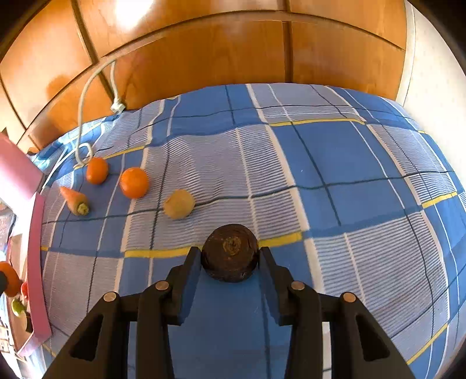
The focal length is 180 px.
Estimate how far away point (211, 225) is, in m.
0.151
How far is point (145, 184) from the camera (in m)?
0.177
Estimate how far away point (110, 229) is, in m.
0.167
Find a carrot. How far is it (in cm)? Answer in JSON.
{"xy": [76, 200], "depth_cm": 17.1}
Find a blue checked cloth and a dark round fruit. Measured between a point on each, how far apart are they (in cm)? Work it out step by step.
Blue checked cloth: at (355, 200), depth: about 14.1 cm
Dark round fruit: at (229, 255), depth: about 11.2 cm
Difference across the image: about 12.6 cm
Depth difference = 14.1 - 11.2 = 2.9 cm
Total distance = sqrt(difference across the image^2 + depth difference^2) = sqrt(12.6^2 + 2.9^2) = 12.9 cm
